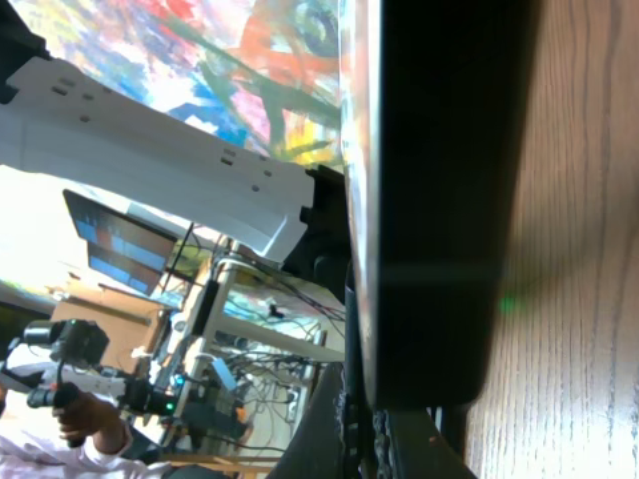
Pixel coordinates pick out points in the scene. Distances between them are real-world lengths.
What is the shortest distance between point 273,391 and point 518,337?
8.813ft

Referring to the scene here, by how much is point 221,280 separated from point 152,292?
981 millimetres

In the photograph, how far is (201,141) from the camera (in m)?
0.300

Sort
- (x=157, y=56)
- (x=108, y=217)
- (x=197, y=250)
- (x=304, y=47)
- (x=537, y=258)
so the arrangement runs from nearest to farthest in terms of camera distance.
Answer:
(x=537, y=258) < (x=304, y=47) < (x=157, y=56) < (x=108, y=217) < (x=197, y=250)

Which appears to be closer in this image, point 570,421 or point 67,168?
point 570,421

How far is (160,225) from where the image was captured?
1655 mm

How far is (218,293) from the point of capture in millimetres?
1526

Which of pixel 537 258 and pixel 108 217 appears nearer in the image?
pixel 537 258

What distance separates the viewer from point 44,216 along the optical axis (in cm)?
238.1

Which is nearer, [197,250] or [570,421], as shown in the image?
[570,421]

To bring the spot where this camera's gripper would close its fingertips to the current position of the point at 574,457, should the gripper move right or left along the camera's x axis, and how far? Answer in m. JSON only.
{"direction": "right", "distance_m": 0.144}

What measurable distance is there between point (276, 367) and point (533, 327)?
2316 mm

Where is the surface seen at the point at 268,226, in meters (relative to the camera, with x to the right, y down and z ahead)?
(-0.035, -0.009, 0.304)

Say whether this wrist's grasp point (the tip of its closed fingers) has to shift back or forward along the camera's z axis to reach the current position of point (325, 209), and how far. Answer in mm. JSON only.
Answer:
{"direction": "forward", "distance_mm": 224}

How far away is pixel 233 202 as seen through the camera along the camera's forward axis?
296 mm

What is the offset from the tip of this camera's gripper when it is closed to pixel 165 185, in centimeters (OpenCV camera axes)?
(-10.6, -6.9, 19.3)

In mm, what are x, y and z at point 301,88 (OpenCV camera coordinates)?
(-41, -358, 1026)

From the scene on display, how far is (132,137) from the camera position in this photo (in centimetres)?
27.6

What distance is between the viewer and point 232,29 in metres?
0.942

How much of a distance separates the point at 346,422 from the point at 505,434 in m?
0.273

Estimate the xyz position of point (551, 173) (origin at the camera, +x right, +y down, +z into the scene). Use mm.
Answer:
(191, -54, 340)

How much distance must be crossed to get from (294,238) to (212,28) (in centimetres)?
82.6

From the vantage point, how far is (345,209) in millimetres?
324

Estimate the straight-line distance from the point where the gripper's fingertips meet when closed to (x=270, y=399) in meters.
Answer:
2.891

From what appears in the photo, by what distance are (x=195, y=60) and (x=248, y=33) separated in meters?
0.189

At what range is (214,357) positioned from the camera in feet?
4.652

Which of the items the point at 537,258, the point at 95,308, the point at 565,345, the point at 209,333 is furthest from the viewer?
the point at 95,308
